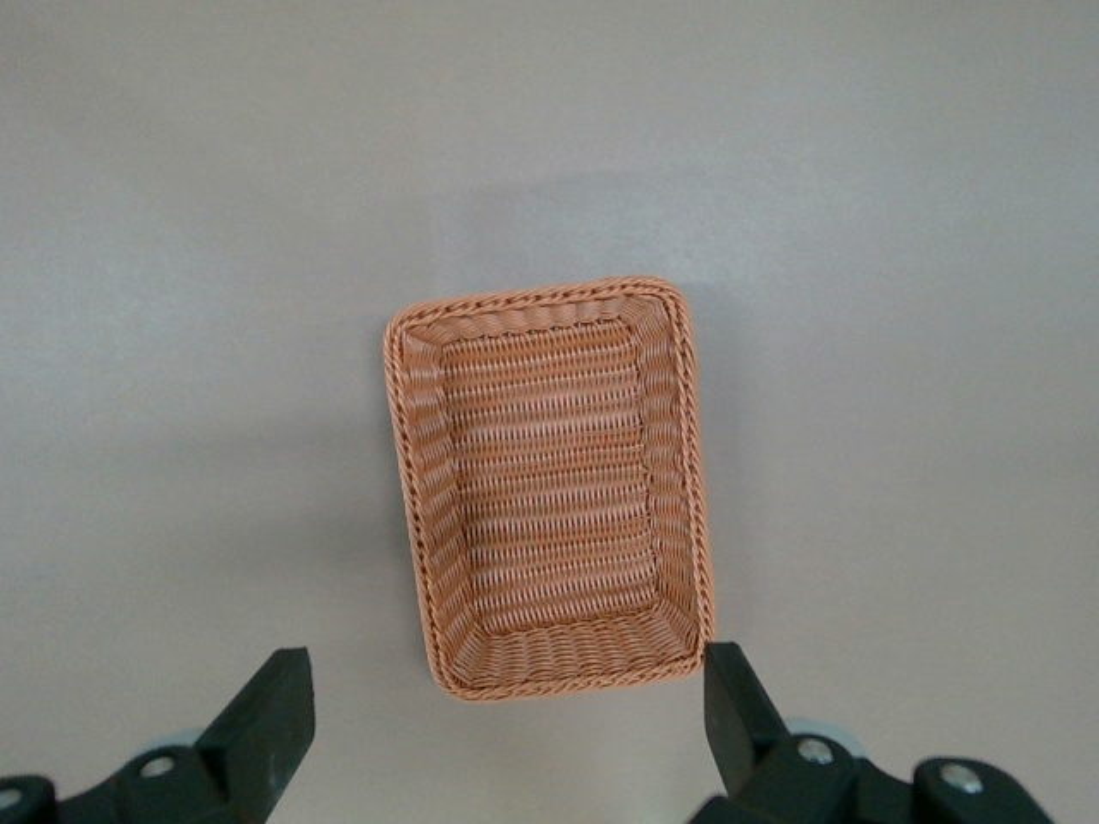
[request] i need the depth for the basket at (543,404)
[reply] Around 58.4 cm
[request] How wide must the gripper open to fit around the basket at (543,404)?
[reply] Around 24.3 cm
